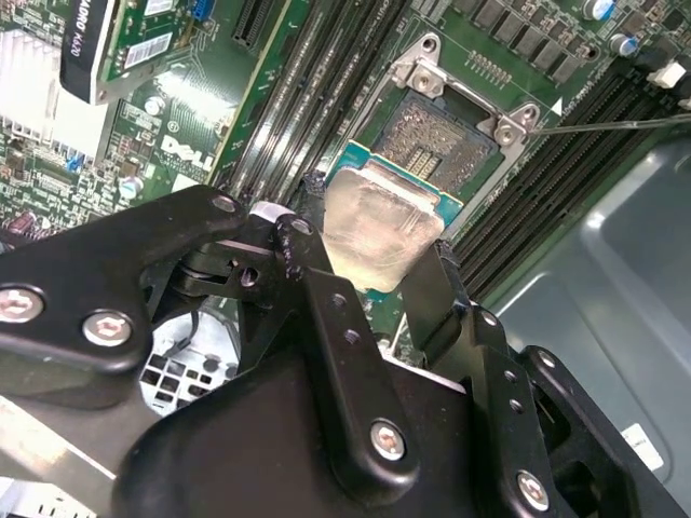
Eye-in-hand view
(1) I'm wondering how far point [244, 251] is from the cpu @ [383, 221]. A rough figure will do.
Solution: It's about 6 cm.
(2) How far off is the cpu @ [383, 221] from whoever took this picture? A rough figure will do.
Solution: It's roughly 14 cm from the lens.
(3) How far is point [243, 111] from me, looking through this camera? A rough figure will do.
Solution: It's 17 cm away.
